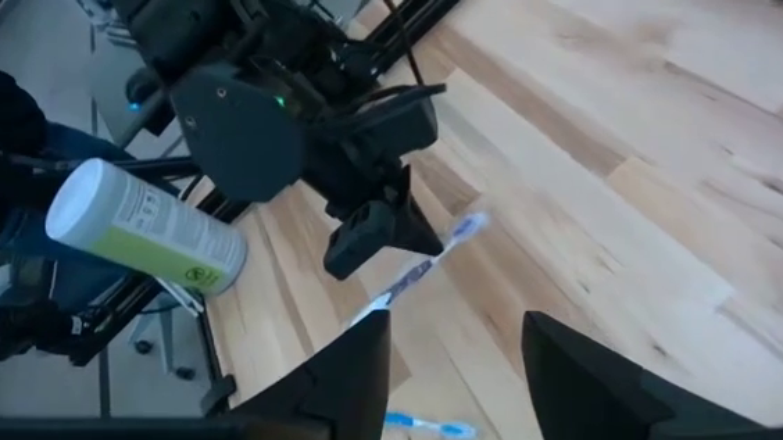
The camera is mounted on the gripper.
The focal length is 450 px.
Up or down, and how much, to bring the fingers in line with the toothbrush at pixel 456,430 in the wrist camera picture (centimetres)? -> 23.5 cm down.
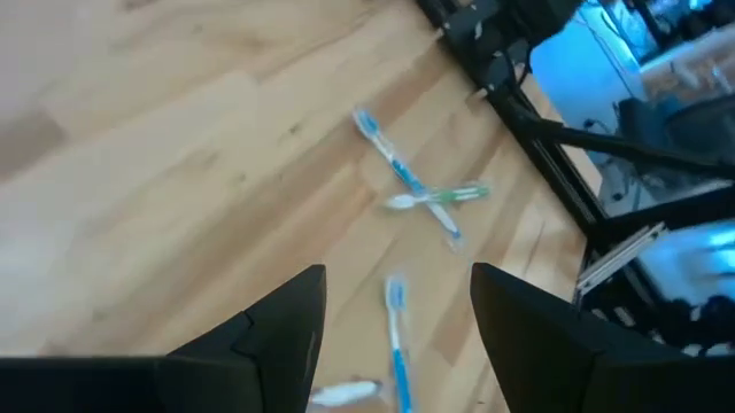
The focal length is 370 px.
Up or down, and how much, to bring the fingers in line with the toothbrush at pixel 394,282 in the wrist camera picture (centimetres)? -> 12.9 cm down.
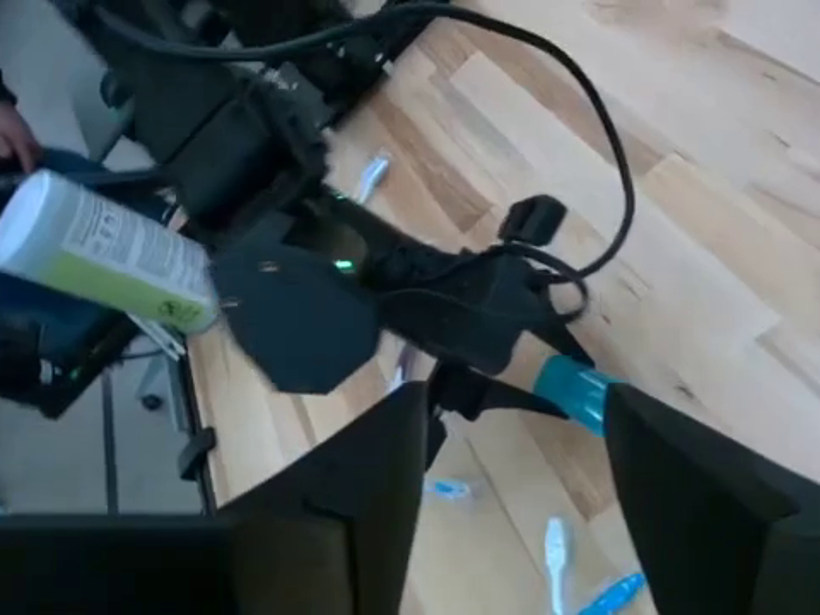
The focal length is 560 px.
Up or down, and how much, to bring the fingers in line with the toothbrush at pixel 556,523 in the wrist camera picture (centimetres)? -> 19.9 cm down.
